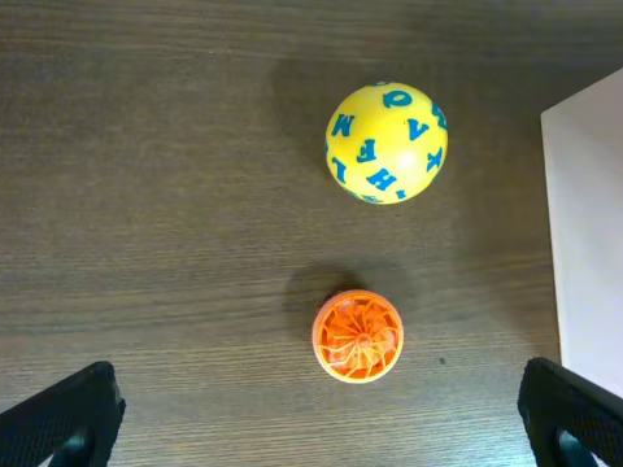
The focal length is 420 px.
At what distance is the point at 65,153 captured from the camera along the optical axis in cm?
25.3

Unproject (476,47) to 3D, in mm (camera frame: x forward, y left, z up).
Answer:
(280, -112, 126)

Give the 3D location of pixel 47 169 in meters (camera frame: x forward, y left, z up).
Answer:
(0.251, 0.155, 0.038)

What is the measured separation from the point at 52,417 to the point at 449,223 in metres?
0.240

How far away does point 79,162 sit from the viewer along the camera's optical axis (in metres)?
0.253

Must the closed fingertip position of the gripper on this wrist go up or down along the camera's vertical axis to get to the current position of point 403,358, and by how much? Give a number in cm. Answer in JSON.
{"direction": "down", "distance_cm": 4.4}

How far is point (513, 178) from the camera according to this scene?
27.5 centimetres

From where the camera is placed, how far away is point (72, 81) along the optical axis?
0.256 metres

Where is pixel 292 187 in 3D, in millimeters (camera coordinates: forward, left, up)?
(263, 11, 29)

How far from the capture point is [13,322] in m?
0.243

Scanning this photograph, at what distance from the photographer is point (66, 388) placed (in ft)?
0.260

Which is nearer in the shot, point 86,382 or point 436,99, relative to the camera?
point 86,382

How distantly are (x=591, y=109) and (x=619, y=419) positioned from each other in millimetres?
228

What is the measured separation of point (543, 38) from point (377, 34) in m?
0.118

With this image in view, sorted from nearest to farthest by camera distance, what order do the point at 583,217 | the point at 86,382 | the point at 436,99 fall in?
1. the point at 86,382
2. the point at 583,217
3. the point at 436,99

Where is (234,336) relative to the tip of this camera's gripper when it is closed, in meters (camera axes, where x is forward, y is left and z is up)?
(0.158, 0.048, -0.028)

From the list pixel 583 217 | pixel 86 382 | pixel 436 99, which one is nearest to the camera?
pixel 86 382

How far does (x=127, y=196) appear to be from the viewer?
0.254m

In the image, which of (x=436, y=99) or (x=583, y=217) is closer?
(x=583, y=217)

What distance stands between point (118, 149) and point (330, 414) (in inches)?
8.04

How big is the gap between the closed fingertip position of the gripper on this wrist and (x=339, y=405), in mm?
176

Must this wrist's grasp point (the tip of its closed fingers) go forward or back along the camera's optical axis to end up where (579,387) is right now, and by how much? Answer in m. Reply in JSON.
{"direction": "back", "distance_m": 0.021}

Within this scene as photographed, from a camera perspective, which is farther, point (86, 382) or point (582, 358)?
point (582, 358)

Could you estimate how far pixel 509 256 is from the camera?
271 mm

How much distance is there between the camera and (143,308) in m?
0.250

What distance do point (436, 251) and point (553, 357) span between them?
105 millimetres

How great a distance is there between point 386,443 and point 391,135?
0.604 ft
